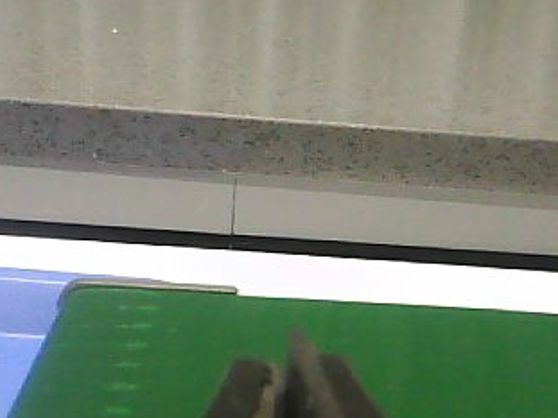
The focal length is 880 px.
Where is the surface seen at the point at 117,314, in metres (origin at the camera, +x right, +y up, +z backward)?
(-0.070, -0.046, -0.379)

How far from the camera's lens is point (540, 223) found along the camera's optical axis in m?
0.590

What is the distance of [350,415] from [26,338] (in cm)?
40.2

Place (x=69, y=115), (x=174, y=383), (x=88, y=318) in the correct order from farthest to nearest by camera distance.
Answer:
(x=69, y=115)
(x=88, y=318)
(x=174, y=383)

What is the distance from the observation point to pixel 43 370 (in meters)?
0.341

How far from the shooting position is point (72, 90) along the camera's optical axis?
58.5 centimetres

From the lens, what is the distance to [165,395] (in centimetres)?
33.2

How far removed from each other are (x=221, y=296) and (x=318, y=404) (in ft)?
0.971

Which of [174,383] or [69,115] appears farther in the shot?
[69,115]

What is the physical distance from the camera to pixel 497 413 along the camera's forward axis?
33.2 cm

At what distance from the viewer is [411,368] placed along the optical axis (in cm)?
35.6

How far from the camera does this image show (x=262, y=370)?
11.8 cm

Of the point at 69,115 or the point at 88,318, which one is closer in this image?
the point at 88,318

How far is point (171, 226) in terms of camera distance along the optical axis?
1.964ft

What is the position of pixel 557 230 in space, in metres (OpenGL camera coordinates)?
(0.187, -0.015, -0.593)

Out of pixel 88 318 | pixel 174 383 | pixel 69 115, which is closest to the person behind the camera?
pixel 174 383

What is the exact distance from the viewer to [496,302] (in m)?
0.552

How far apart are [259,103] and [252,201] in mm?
66

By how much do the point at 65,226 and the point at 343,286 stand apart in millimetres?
195

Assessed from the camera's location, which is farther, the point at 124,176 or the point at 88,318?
the point at 124,176

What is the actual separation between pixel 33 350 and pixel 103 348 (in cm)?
12.1

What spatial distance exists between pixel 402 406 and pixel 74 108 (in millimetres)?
316

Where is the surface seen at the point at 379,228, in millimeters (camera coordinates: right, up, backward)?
(68, -13, -595)
